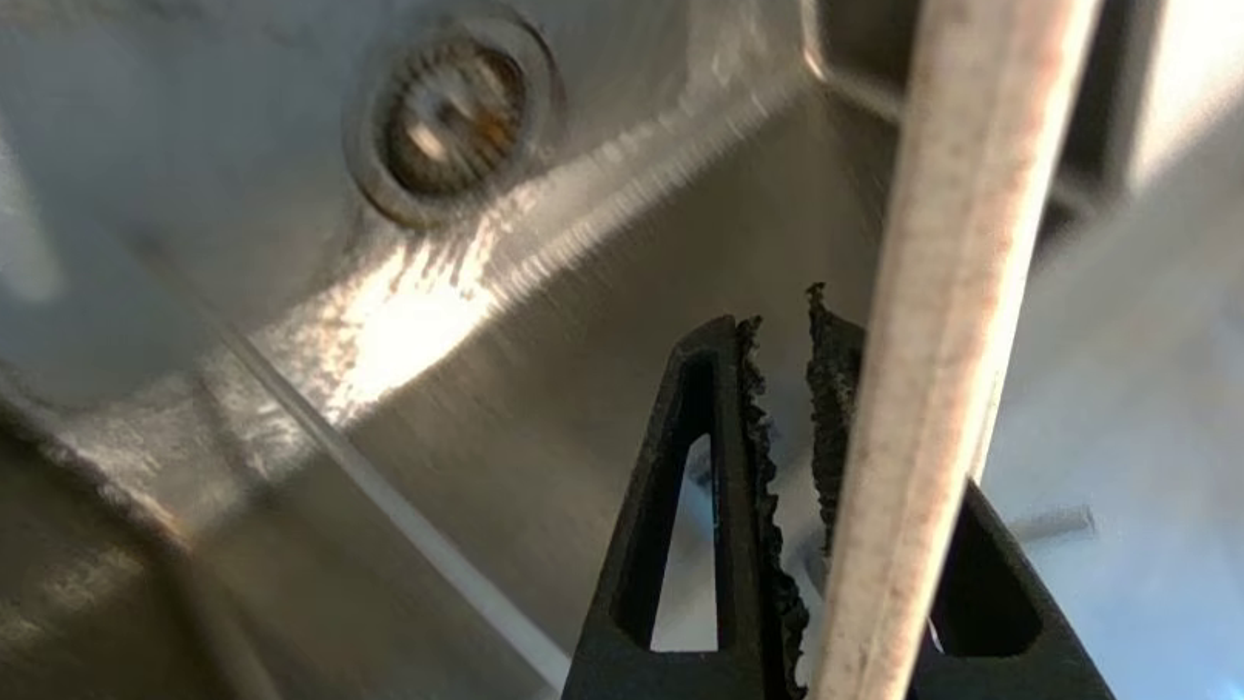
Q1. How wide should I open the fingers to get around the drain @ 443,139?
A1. Around 11.6 cm across.

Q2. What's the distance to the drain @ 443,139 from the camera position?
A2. 49.0 cm.

